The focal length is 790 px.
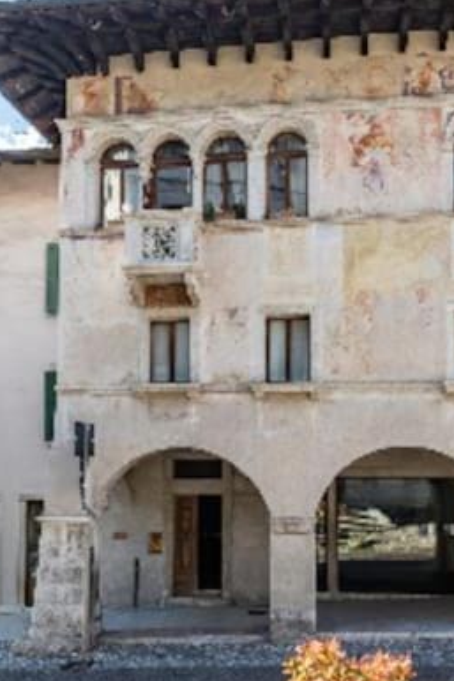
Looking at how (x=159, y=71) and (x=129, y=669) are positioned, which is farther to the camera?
(x=159, y=71)

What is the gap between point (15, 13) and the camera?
14912 mm

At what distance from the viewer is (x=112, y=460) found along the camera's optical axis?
1466 cm

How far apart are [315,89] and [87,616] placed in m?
10.5

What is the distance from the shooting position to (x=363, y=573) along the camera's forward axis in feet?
58.3

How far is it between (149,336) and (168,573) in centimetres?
594

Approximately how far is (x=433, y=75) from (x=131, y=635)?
38.5ft

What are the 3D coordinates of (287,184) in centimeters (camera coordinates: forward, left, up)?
(1520, -114, 289)

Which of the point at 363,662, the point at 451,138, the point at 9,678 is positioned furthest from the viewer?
the point at 451,138

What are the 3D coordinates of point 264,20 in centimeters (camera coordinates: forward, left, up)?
(1482, -68, 567)

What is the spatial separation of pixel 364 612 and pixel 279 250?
761 cm

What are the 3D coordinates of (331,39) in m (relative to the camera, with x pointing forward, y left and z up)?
(15.18, -1.94, 5.48)

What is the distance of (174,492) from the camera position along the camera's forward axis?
17993 millimetres

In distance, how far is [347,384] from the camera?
14258mm

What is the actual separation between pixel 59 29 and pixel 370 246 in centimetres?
691

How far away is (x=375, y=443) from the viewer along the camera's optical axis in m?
14.1

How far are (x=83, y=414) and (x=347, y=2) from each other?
28.6 ft

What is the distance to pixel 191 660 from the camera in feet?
42.7

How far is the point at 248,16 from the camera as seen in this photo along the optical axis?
14.7 metres

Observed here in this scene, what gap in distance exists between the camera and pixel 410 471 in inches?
703

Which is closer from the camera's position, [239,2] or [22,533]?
[239,2]

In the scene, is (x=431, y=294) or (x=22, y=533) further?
(x=22, y=533)

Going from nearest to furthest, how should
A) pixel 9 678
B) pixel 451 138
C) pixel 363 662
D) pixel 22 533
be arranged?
pixel 363 662, pixel 9 678, pixel 451 138, pixel 22 533
